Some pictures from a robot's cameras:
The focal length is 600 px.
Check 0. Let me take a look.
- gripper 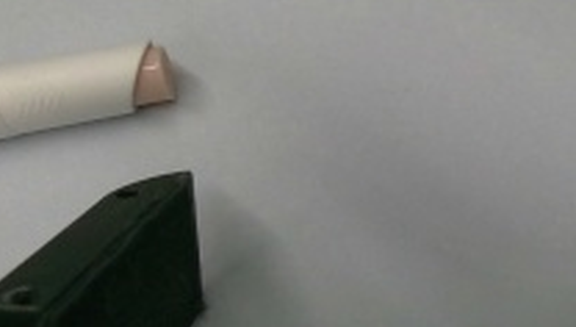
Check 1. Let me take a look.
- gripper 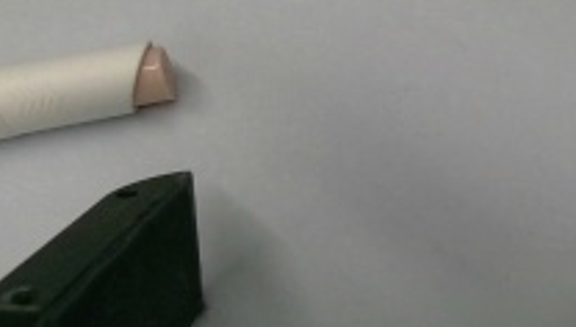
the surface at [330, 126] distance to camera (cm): 11.5
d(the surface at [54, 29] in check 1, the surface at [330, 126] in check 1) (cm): 6.3
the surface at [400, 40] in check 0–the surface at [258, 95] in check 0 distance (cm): 3.1
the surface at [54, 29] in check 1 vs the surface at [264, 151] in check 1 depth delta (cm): 2.0
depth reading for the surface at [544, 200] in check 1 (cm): 10.2
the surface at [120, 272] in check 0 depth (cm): 6.9
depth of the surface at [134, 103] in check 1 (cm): 11.6
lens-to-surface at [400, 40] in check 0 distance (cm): 12.2
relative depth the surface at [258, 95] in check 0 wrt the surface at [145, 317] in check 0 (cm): 4.7
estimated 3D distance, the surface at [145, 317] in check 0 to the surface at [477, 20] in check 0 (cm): 8.8
